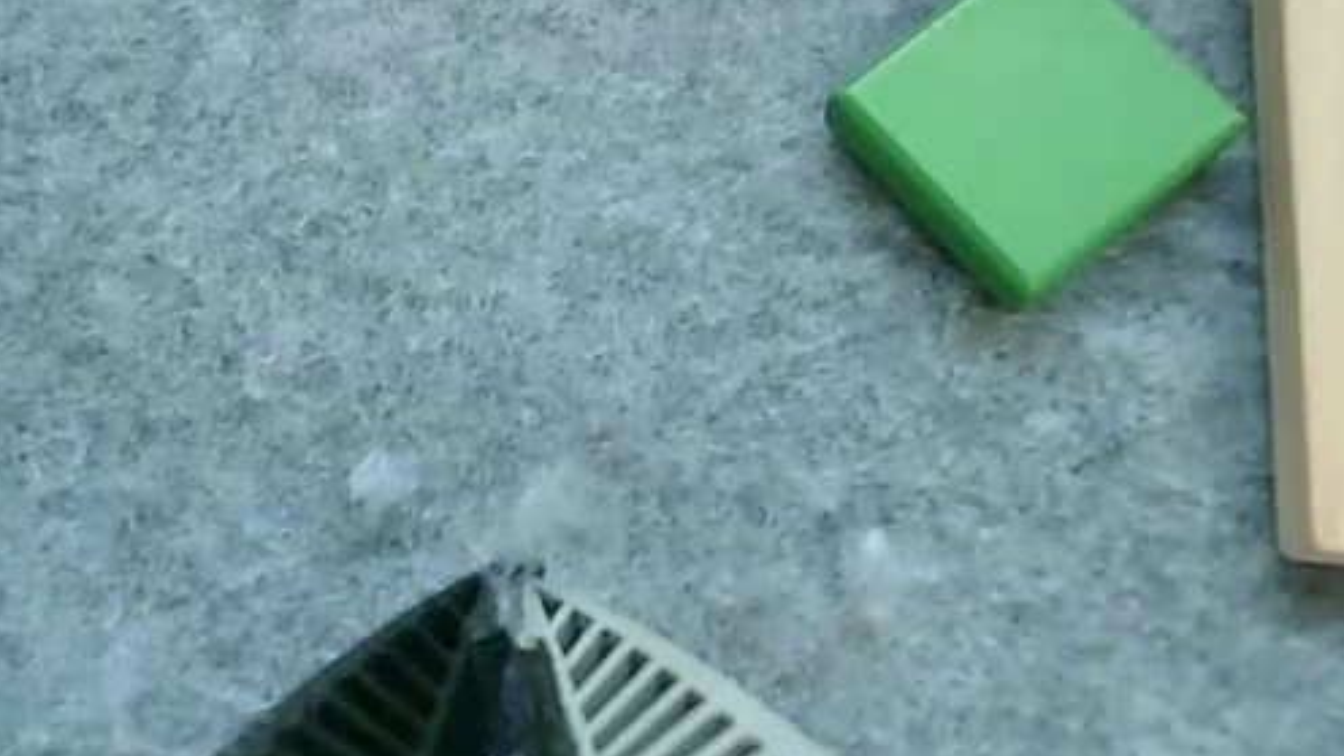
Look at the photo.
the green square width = 36 millimeters
